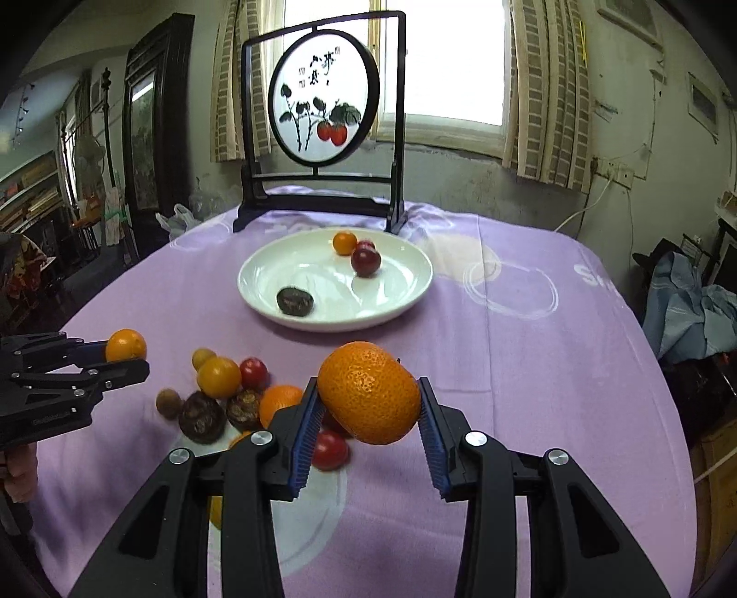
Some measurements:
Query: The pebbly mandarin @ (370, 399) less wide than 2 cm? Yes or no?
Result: no
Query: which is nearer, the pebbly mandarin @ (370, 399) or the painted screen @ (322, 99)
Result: Looks like the pebbly mandarin.
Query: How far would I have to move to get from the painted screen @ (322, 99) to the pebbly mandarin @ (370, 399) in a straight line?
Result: Around 53.9 cm, point to point.
